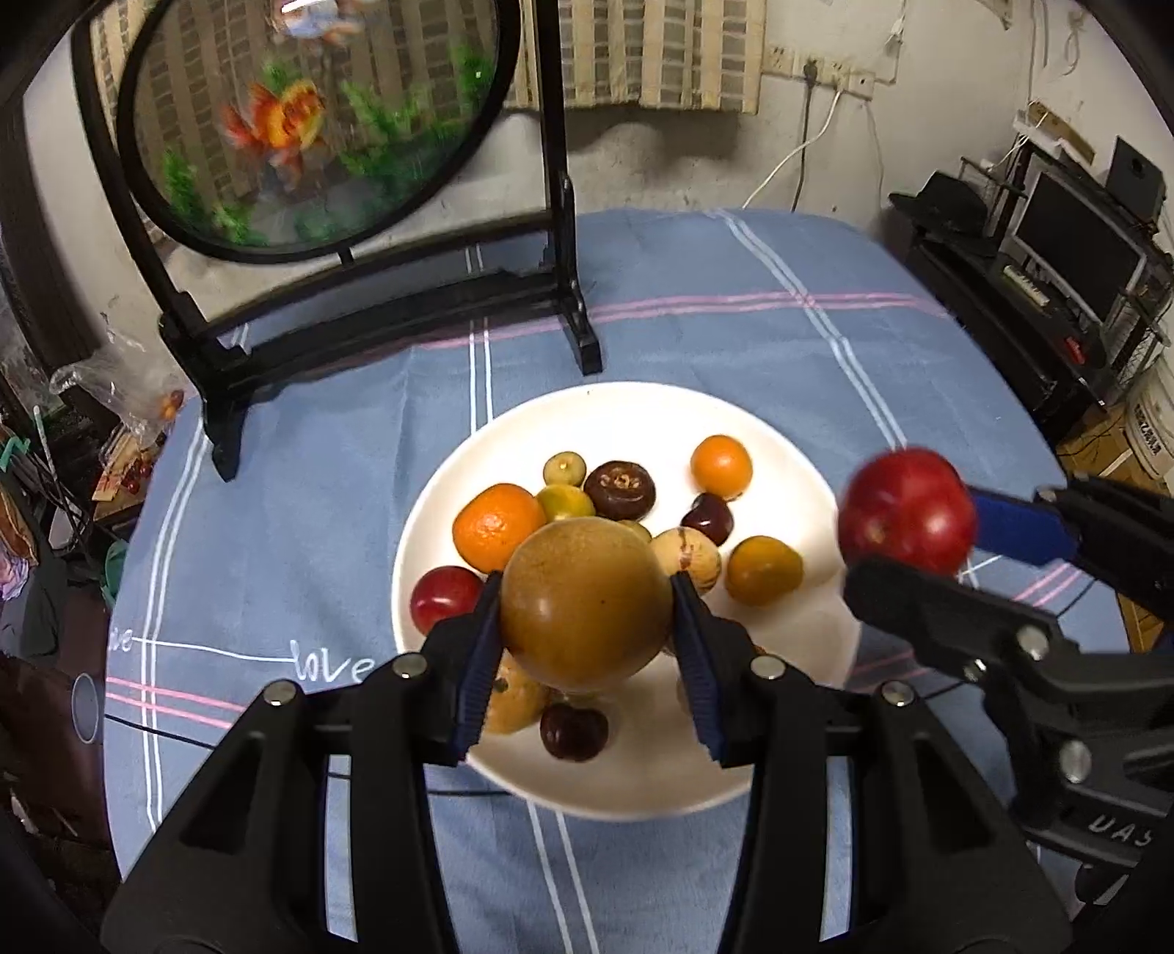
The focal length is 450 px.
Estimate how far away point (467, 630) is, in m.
0.091
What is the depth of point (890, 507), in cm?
8.5
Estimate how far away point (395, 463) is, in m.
0.298
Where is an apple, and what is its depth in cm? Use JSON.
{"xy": [908, 512], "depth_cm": 8.2}
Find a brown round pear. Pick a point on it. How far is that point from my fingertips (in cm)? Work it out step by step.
Where the fingertips would meet: at (585, 582), depth ≈ 13.1 cm
Brown round pear: at (585, 602), depth ≈ 9.8 cm
Forward = object depth − fingertip depth = 9.8 − 13.1 = -3.3 cm
Right of the fingertips ≈ 0.0 cm
Down from the fingertips ≈ -0.4 cm
Straight-line distance = √(forward² + right² + down²) = √((-3.3)² + 0.0² + (-0.4)²) = 3.3 cm
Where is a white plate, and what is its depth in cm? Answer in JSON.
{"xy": [793, 470], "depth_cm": 25.7}
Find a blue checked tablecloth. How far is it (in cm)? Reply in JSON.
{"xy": [734, 323], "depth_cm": 36.6}
